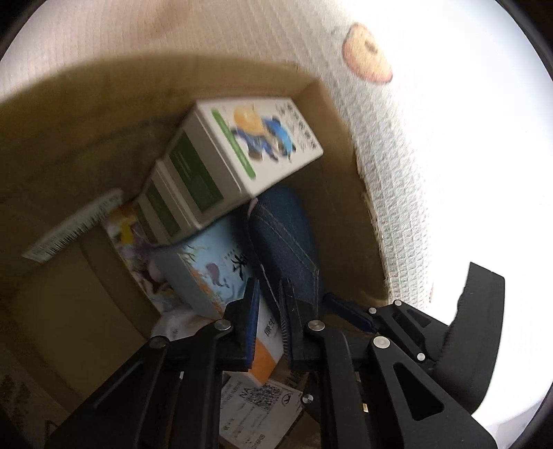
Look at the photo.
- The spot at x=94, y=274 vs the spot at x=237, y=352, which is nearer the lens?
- the spot at x=237, y=352
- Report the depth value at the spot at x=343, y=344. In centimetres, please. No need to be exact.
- about 7 centimeters
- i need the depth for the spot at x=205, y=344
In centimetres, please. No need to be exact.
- about 7 centimeters
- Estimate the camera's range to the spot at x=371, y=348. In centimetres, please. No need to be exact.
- about 6 centimeters
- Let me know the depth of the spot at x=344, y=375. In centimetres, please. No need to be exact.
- about 5 centimeters
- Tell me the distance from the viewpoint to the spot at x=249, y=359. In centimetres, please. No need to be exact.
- about 6 centimeters
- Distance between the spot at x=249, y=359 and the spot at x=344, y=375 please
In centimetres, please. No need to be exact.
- about 3 centimeters
